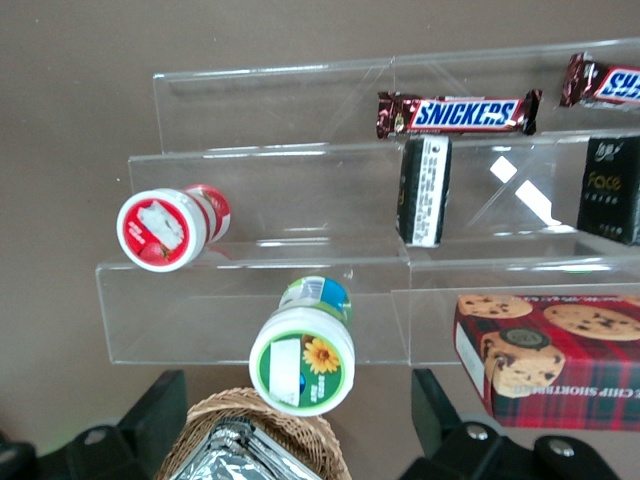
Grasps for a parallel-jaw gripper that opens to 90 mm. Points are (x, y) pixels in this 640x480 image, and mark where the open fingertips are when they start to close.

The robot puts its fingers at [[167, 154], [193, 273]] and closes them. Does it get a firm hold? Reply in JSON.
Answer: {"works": false, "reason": "blocked"}

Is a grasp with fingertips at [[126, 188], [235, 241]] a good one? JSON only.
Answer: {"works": true}

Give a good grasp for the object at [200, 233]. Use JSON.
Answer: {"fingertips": [[126, 193], [233, 220]]}

